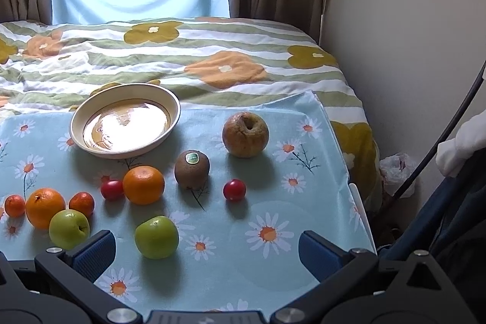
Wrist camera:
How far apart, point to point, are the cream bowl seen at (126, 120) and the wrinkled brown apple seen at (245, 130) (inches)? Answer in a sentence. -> The real-world distance between the cream bowl seen at (126, 120) and the wrinkled brown apple seen at (245, 130) is approximately 8.9 in.
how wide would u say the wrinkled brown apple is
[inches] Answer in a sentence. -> The true width of the wrinkled brown apple is 2.8 in.
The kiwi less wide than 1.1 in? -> no
